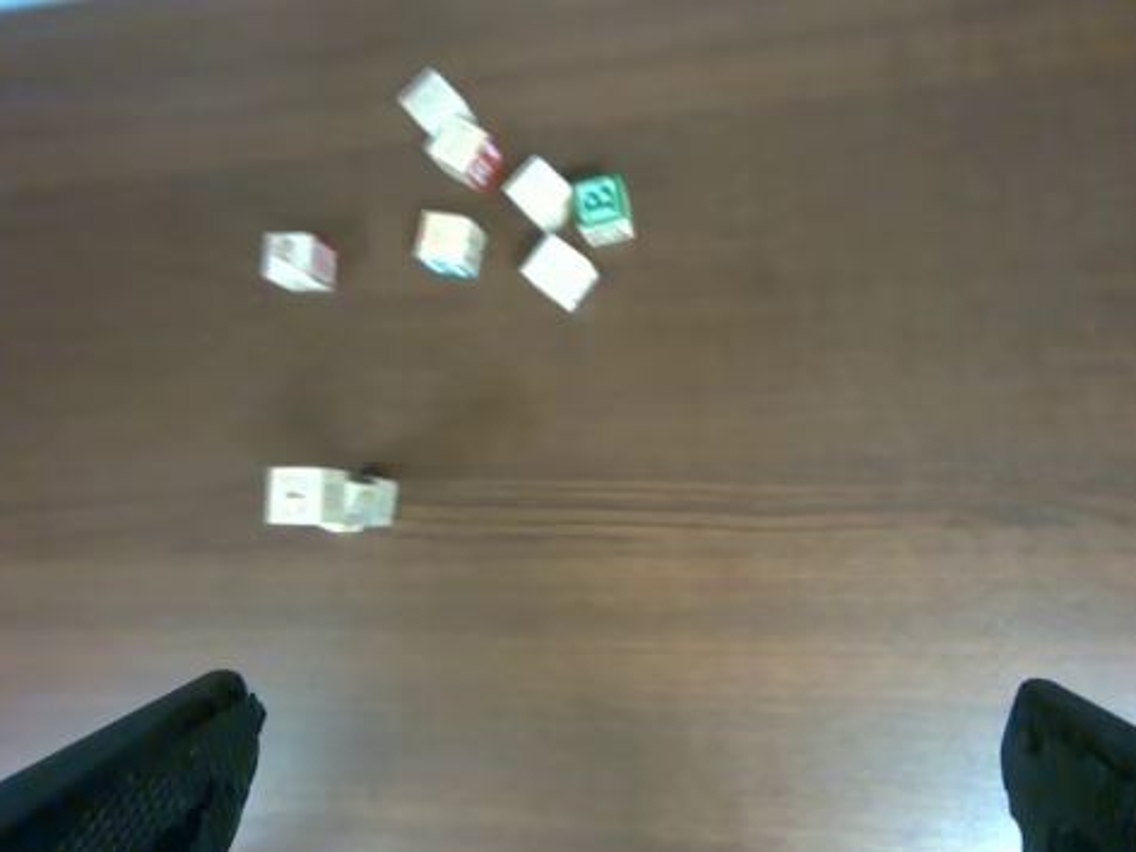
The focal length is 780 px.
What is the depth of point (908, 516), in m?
0.454
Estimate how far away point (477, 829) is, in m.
0.472
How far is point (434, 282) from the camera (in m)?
0.519
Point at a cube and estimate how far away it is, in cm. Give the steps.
Pixel: (299, 256)
Opposite edges: (263, 261), (335, 261)
Span in pixels = 335 − 263 = 72 px
Physical span ≈ 4.4 cm
Depth = focal length × physical span ÷ span in pixels = 780 × 4.4 ÷ 72 = 47.7 cm
